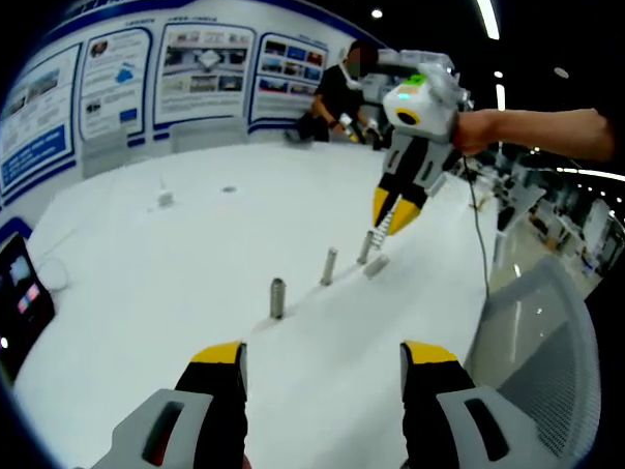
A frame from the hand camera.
> Depth reading at the spot at pixel (504, 297)? No need to be exact. Write numbers in words.
Twenty-seven centimetres
> Depth reading at the spot at pixel (197, 188)? No need to be exact. Write numbers in words.
Fifty-two centimetres
> Depth reading at the spot at pixel (365, 317)? No need to be exact. Write numbers in words.
Twenty-six centimetres
> Depth reading at the spot at pixel (477, 305)? No need to be exact. Write numbers in words.
Twenty-eight centimetres
